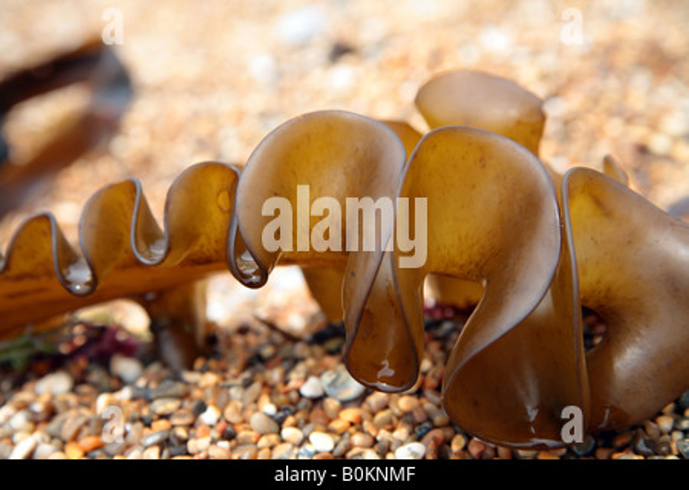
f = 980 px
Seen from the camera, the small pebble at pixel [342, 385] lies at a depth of 26 centimeters.
